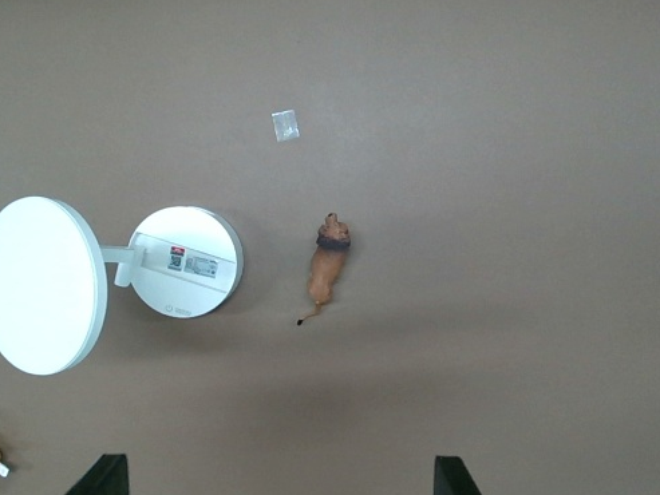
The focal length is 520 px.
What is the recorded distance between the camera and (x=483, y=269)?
56.7 centimetres

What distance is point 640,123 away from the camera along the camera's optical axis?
1.812 ft

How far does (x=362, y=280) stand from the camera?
570mm

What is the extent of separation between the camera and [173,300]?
1.776 feet

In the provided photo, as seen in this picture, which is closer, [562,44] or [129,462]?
[562,44]

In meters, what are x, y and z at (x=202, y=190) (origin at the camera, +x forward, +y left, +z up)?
(0.567, 0.139, 0.062)

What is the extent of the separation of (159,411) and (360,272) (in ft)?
0.926

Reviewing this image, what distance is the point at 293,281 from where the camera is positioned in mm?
572

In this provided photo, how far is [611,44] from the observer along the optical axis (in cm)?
54.7

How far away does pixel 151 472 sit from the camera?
59.2cm

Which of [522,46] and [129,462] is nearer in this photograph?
[522,46]

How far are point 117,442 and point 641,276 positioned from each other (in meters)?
0.619

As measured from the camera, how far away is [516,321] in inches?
22.44

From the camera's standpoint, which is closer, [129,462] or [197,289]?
[197,289]

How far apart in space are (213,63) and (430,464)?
0.505 metres

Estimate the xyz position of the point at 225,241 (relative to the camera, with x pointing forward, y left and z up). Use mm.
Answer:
(536, 109, 6)

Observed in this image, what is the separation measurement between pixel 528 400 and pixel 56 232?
1.646 ft

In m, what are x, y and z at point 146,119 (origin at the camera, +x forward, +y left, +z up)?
(0.562, 0.199, 0.138)

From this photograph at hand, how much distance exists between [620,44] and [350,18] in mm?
279

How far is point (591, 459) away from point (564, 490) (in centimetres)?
4.7

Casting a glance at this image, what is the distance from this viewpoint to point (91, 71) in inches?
22.05
